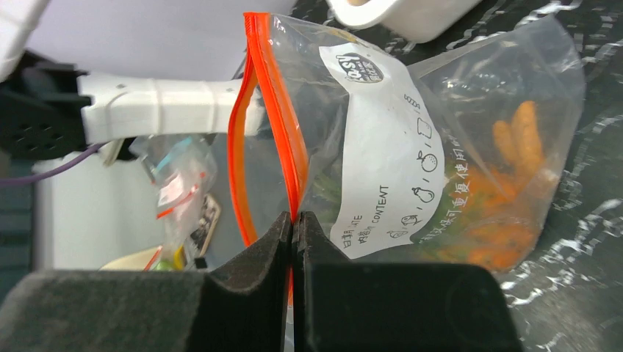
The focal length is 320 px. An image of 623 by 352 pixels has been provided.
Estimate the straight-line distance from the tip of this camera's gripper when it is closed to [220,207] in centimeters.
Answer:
62.6

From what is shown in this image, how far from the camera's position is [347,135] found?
0.146m

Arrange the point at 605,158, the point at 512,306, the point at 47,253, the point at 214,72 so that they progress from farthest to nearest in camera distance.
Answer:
the point at 47,253 → the point at 214,72 → the point at 605,158 → the point at 512,306

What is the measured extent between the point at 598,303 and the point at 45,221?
2.282m

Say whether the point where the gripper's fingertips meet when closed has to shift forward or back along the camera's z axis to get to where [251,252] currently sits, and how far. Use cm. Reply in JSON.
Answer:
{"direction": "back", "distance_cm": 5.6}

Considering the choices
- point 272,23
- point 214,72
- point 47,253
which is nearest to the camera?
point 272,23

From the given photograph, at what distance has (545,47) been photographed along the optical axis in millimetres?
320

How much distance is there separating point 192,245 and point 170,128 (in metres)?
0.532

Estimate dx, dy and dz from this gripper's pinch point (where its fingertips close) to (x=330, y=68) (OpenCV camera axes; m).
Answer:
(0.017, -0.069, 0.000)

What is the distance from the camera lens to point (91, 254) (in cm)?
173.3

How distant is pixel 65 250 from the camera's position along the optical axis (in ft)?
5.671

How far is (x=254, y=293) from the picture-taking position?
0.060 metres

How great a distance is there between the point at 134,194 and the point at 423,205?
2.002m

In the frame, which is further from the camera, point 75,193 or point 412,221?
point 75,193

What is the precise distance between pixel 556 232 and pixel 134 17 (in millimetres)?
703

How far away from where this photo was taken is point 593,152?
0.965ft

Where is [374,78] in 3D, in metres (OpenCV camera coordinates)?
(0.031, -0.050, 0.159)

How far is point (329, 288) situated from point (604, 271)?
0.367 m

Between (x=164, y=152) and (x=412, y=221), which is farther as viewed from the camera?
(x=164, y=152)

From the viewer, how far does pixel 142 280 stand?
0.033 m

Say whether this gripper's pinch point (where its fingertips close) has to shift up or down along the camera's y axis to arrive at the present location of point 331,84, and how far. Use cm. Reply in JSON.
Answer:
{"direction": "up", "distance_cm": 6.1}

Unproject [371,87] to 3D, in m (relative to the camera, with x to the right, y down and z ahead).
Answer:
(0.029, -0.045, 0.156)

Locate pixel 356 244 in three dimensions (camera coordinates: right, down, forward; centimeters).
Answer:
(2.3, 3.4, 16.5)

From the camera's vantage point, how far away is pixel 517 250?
29.8 centimetres

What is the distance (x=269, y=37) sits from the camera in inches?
5.39

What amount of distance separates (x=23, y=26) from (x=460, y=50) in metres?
0.417
